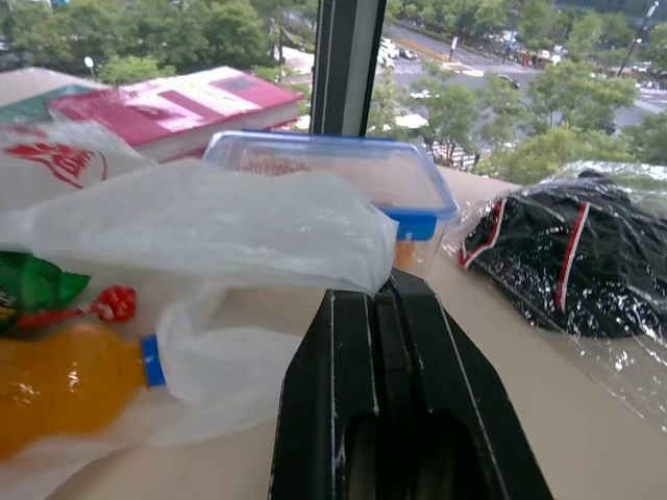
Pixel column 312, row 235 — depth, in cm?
9.3 cm
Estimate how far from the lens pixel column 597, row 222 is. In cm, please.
28.8 cm
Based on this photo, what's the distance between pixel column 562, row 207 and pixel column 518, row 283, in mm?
68 mm
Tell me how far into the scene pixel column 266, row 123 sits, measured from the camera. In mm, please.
498 mm
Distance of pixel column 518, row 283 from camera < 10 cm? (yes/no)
no
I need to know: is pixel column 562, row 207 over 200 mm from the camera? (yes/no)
yes
